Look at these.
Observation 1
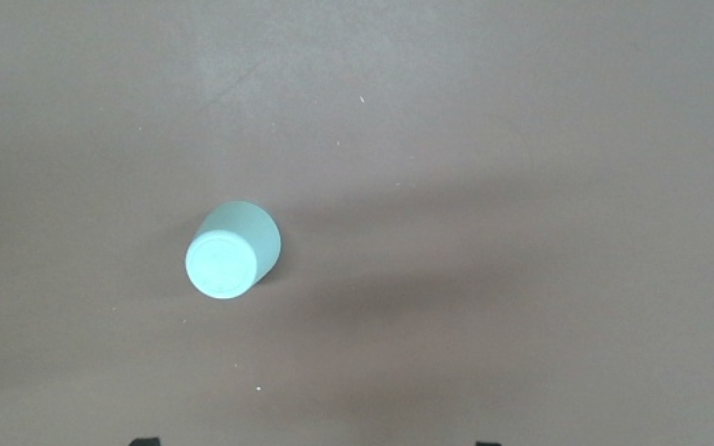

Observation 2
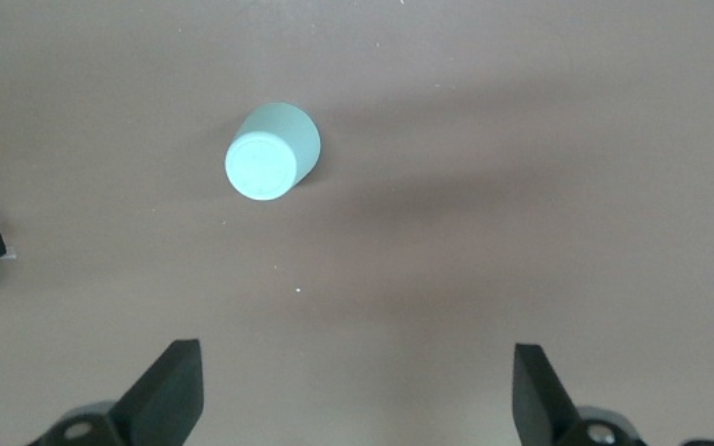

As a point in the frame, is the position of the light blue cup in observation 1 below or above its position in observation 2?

below

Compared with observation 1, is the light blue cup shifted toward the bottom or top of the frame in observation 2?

top

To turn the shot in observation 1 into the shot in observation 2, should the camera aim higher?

no

